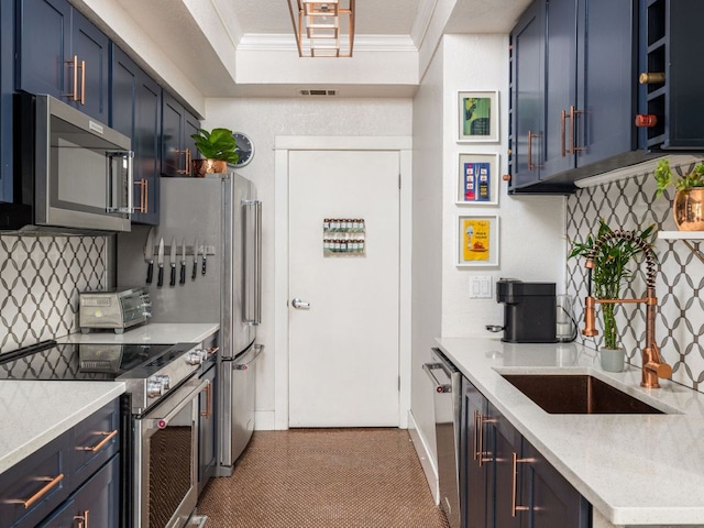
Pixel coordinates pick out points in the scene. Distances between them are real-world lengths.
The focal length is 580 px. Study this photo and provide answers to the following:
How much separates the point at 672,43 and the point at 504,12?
136 centimetres

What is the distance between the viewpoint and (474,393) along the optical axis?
6.97 ft

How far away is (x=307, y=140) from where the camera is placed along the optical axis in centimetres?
418

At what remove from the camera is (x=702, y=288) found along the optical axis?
1.80 metres

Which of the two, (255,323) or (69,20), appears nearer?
(69,20)

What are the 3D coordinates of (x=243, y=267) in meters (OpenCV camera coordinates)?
(-0.67, 0.02, 3.58)

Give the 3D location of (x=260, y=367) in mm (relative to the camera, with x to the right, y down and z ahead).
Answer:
(-666, 754, 4219)

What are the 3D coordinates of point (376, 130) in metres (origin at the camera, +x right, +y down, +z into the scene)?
(0.18, -0.97, 4.21)

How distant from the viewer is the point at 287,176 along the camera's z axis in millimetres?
4191

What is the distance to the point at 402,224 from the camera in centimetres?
421

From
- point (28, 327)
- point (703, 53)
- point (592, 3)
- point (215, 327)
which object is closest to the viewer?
point (703, 53)

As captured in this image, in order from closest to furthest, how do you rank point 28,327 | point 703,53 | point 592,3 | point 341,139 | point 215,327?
1. point 703,53
2. point 592,3
3. point 28,327
4. point 215,327
5. point 341,139

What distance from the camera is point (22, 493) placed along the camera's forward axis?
1354 mm

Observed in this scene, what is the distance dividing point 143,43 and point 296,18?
3.17 feet

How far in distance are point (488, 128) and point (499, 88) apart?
209 millimetres

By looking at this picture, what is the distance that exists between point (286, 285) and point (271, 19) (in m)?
1.78

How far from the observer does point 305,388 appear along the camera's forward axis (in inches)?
167

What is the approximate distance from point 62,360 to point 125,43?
1.42m

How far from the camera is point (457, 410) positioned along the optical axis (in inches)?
94.5

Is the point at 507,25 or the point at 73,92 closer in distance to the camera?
the point at 73,92

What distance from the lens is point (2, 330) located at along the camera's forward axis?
2338 millimetres

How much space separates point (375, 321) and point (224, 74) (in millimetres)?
1968
